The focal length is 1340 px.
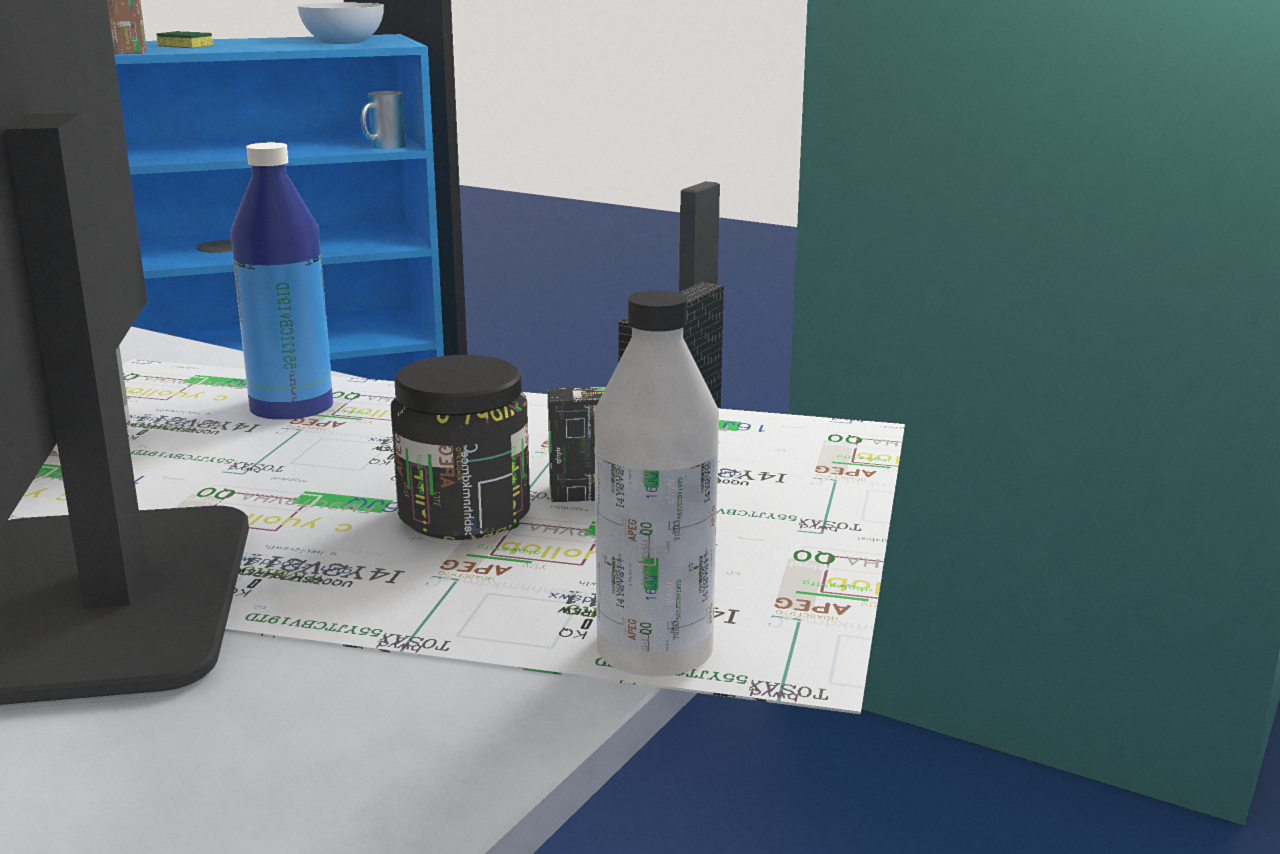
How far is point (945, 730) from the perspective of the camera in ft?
7.12

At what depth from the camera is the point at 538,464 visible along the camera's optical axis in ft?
3.26

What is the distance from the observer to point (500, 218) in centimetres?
581.8

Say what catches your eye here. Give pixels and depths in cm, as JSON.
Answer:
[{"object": "jar", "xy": [460, 446], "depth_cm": 84.4}]

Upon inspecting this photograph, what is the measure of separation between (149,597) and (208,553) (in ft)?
0.20

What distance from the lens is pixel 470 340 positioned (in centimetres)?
416.6

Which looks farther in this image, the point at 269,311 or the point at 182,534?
the point at 269,311

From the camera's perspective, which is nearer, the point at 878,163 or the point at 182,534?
the point at 182,534

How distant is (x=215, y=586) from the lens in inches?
31.14

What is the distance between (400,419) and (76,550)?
206mm

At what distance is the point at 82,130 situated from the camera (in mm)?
723

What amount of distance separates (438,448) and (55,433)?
0.733ft

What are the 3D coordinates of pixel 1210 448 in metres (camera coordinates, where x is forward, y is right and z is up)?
(1.815, 0.771, -0.029)

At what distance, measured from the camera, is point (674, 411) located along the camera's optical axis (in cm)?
67.0

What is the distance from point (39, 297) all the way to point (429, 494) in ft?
0.86

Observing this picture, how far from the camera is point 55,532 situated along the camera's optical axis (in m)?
0.86

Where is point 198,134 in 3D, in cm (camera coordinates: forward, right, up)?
(276.5, -90.9, 60.3)
